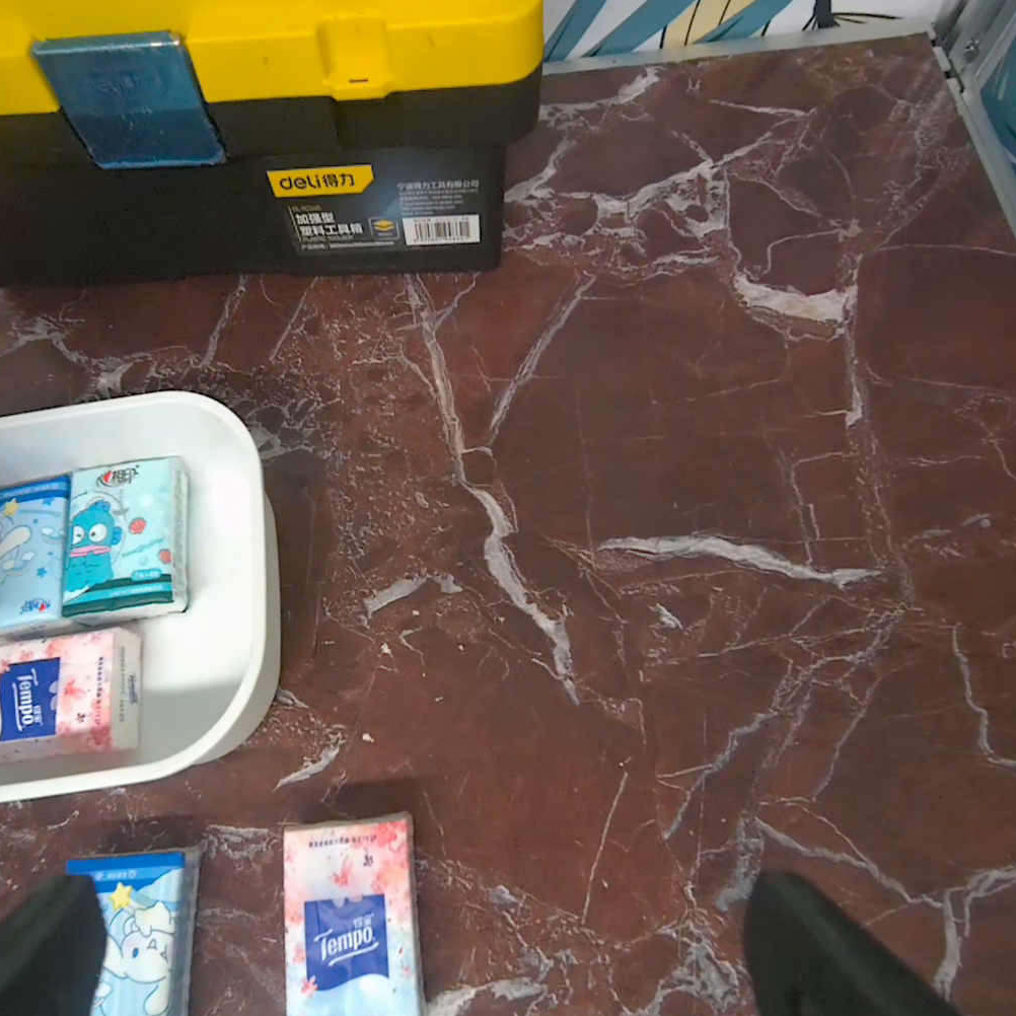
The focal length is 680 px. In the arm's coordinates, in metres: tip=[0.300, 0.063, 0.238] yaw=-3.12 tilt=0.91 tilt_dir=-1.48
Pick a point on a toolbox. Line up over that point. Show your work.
Toolbox: pixel (135, 98)
Where the gripper would land: (468, 883)
Offset right in the image ≈ -0.136 m
Offset up in the image ≈ 0.288 m
Image right, in the arm's axes = (cos(yaw), sin(yaw)) = (cos(-3.12), sin(-3.12)) = (-1.000, -0.022)
Image up, in the arm's axes = (-sin(yaw), cos(yaw)) = (0.022, -1.000)
Move = offset right * image right + offset up * image up = -0.136 * (-1.000, -0.022) + 0.288 * (0.022, -1.000) = (0.142, -0.285) m
Target = tip + move = (0.300, 0.063) + (0.142, -0.285) = (0.442, -0.222) m
Distance to move = sqrt(0.142^2 + (-0.285)^2) = 0.318 m
Lined up before moving (within 0.02 m)? 0.318 >= 0.02, so no
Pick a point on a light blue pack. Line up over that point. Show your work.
Light blue pack: pixel (148, 884)
Where the gripper would land: (468, 883)
Offset right in the image ≈ -0.134 m
Offset up in the image ≈ -0.001 m
Image right, in the arm's axes = (cos(yaw), sin(yaw)) = (cos(-3.12), sin(-3.12)) = (-1.000, -0.022)
Image up, in the arm's axes = (-sin(yaw), cos(yaw)) = (0.022, -1.000)
Move = offset right * image right + offset up * image up = -0.134 * (-1.000, -0.022) + (-0.001) * (0.022, -1.000) = (0.134, 0.004) m
Target = tip + move = (0.300, 0.063) + (0.134, 0.004) = (0.434, 0.067) m
Distance to move = sqrt(0.134^2 + 0.004^2) = 0.134 m
Lined up before moving (within 0.02 m)? 0.134 >= 0.02, so no
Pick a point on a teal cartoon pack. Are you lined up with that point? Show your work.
Teal cartoon pack: pixel (128, 499)
Where the gripper would land: (468, 883)
Offset right in the image ≈ -0.168 m
Offset up in the image ≈ 0.162 m
Image right, in the arm's axes = (cos(yaw), sin(yaw)) = (cos(-3.12), sin(-3.12)) = (-1.000, -0.022)
Image up, in the arm's axes = (-sin(yaw), cos(yaw)) = (0.022, -1.000)
Move = offset right * image right + offset up * image up = -0.168 * (-1.000, -0.022) + 0.162 * (0.022, -1.000) = (0.172, -0.158) m
Target = tip + move = (0.300, 0.063) + (0.172, -0.158) = (0.472, -0.095) m
Distance to move = sqrt(0.172^2 + (-0.158)^2) = 0.234 m
Lined up (within 0.02 m)? 0.234 >= 0.02, so no
